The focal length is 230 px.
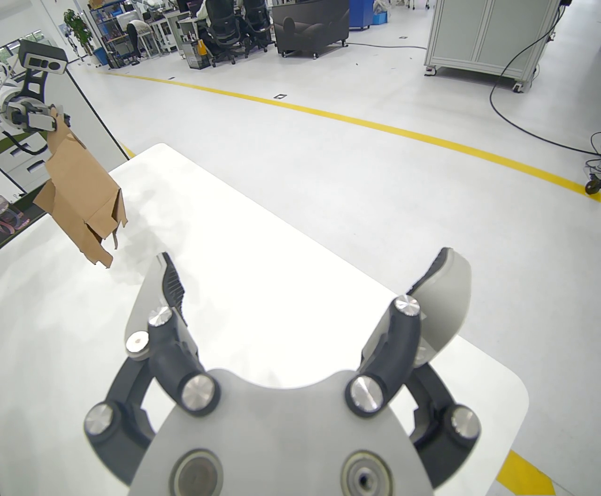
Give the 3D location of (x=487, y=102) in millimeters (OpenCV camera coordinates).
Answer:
(1673, -1161, 1802)

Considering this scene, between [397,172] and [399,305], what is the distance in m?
1.513

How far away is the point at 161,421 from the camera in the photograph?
10.43 inches

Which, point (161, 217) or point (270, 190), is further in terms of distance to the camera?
point (270, 190)

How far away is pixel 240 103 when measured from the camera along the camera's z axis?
91.18 inches

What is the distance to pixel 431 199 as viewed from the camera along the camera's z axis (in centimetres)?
122.2

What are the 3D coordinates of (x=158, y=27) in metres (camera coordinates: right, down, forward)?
(-2.303, -3.521, 3.463)

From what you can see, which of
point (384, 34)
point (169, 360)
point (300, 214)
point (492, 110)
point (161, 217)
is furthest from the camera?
point (384, 34)

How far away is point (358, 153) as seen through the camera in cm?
155.7

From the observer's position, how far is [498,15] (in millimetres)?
1525

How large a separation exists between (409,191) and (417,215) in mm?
188

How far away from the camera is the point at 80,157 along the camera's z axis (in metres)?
0.314

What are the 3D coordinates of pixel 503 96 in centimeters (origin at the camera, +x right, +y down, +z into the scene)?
(190.1, -127.0, 185.2)

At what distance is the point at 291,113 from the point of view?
205.0 cm

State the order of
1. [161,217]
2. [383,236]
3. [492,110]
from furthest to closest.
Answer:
[492,110], [383,236], [161,217]

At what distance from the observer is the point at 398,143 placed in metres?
1.576

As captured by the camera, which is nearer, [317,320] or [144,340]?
[144,340]

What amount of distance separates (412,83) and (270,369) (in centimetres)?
283.0

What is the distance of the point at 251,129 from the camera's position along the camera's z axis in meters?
1.952

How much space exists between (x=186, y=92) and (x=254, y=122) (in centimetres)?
145.7

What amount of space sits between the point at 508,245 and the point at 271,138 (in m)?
1.693

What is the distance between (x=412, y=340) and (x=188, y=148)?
2.180m

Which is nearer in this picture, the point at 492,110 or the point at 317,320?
the point at 317,320
